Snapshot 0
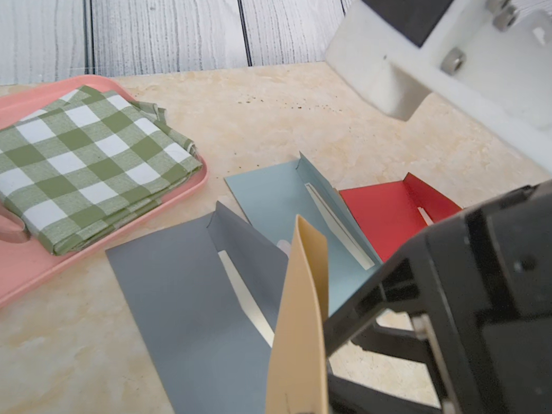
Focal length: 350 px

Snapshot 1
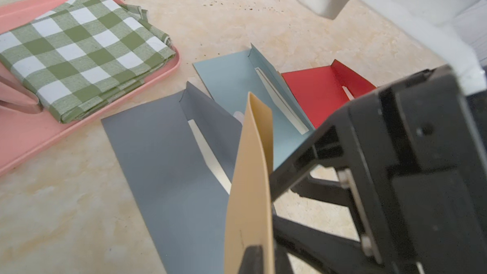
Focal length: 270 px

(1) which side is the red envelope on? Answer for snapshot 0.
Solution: right
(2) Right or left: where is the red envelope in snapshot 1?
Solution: right
